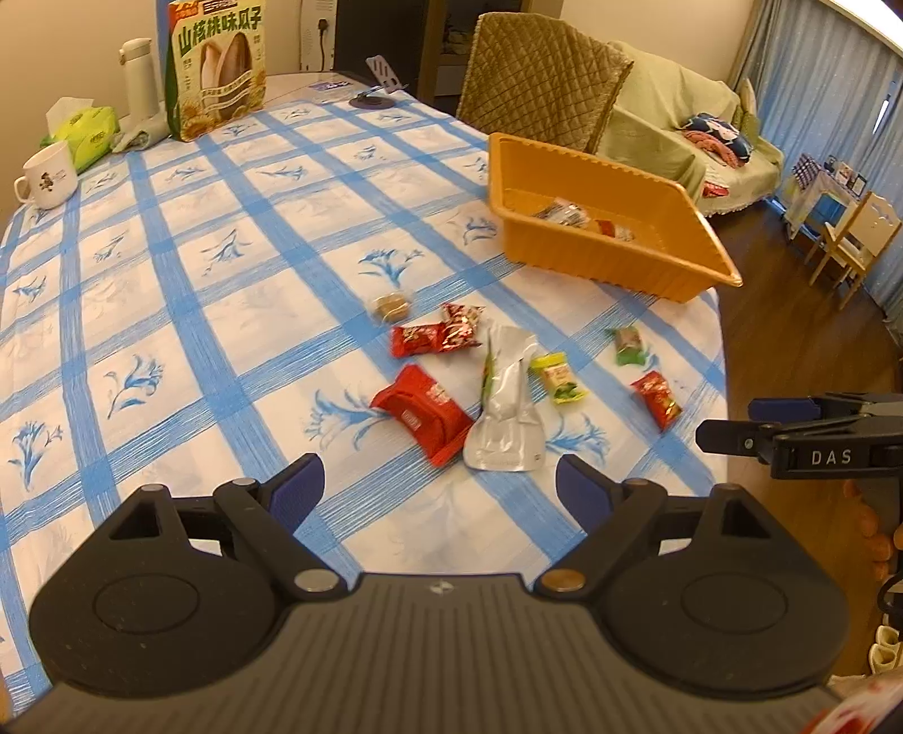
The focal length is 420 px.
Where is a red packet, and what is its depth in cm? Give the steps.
Position in the image: (424, 411)
Opposite edges: (392, 383), (462, 449)
Span in pixels = √((462 − 392)² + (449 − 383)²) = 96 px
Physical span ≈ 6.2 cm
Depth = focal length × physical span ÷ span in pixels = 420 × 6.2 ÷ 96 = 27.1 cm
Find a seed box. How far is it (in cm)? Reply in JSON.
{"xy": [217, 68], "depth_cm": 48.6}
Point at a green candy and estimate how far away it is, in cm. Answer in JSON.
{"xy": [627, 344], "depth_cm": 33.5}
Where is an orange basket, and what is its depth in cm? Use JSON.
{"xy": [610, 265], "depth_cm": 37.8}
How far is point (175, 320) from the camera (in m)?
0.30
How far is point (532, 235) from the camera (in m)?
0.36
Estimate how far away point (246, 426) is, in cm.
25.7
